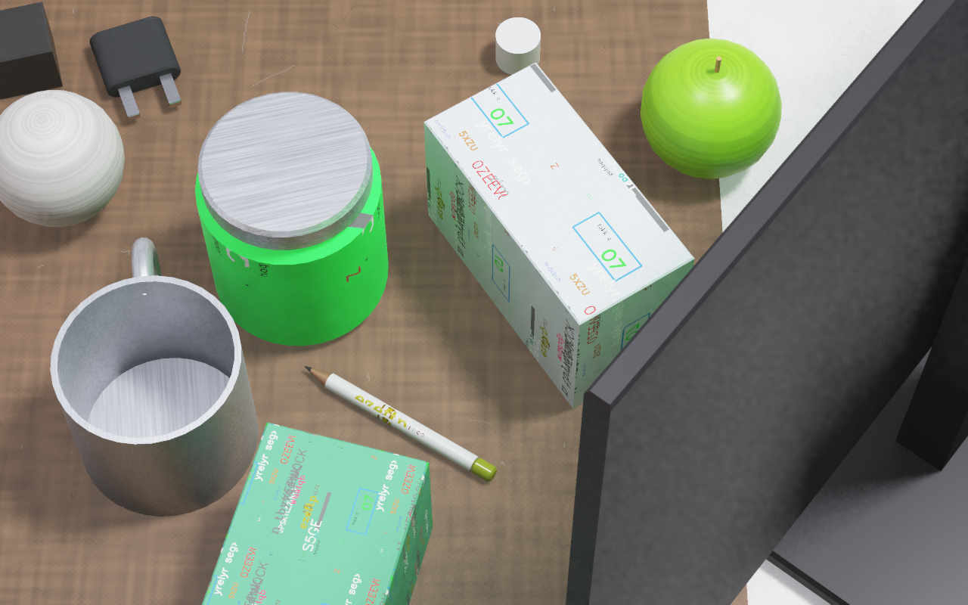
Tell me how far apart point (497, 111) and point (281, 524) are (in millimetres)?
223

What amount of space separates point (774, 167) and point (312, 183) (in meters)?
0.259

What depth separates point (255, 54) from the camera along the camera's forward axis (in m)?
1.093

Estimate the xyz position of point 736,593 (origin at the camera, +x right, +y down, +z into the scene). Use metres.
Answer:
(0.102, 0.117, 0.841)

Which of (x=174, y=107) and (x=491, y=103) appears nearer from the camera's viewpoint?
(x=491, y=103)

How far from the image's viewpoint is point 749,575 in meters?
0.841

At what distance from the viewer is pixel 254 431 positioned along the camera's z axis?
0.971 m

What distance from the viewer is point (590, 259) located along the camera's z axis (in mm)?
934

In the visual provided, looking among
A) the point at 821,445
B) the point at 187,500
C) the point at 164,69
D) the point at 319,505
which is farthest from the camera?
the point at 164,69

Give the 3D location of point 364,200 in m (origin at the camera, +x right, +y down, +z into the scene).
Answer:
(-0.053, -0.046, 0.938)

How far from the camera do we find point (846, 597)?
36.74 inches

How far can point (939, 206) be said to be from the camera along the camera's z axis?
715 mm

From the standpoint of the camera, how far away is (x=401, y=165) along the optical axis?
1.058 meters

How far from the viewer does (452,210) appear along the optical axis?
3.287 ft

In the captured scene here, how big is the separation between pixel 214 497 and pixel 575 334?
0.185 meters

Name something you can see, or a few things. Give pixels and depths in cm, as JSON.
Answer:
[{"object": "jar", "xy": [293, 218], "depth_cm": 92.3}, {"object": "charger", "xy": [136, 61], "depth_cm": 107.4}]

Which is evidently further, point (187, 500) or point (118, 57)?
point (118, 57)

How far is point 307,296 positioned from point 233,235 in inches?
1.95
